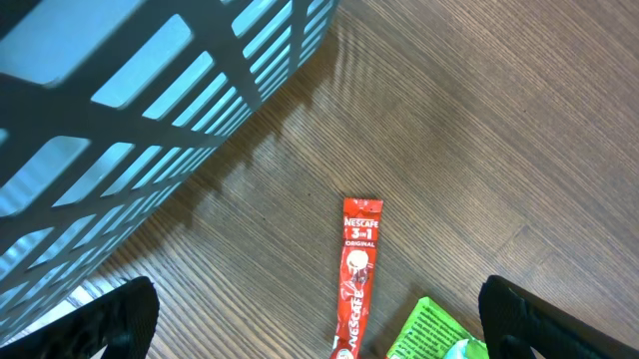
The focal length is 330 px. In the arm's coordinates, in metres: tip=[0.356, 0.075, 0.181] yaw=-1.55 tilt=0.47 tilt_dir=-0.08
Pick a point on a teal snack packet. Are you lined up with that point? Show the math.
Teal snack packet: pixel (433, 338)
Going straight down, the gripper lands at: (308, 219)
Error right in the image ≈ 0.111 m
Error up in the image ≈ -0.103 m
Image right, in the arm's axes = (cos(yaw), sin(yaw)) = (cos(-1.55), sin(-1.55)) = (0.021, -1.000)
Image up, in the arm's axes = (-sin(yaw), cos(yaw)) = (1.000, 0.021)
Move = error right · image right + error up · image up = 0.111 · (0.021, -1.000) + (-0.103) · (1.000, 0.021) = (-0.101, -0.113) m
Goal = tip + move = (0.356, 0.075) + (-0.101, -0.113) = (0.255, -0.038) m
Length of the move = √((-0.101)² + (-0.113)²) = 0.152 m
Lined up (within 0.02 m)? 0.152 ≥ 0.02, so no
